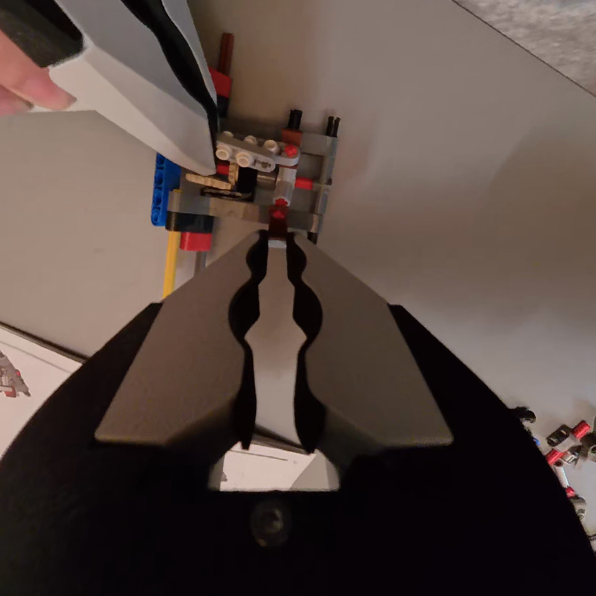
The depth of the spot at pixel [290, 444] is 235 mm.
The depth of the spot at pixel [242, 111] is 150 mm.
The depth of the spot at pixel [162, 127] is 99 mm.
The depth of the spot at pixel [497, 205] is 180 mm.
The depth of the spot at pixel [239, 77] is 144 mm.
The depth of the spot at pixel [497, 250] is 190 mm.
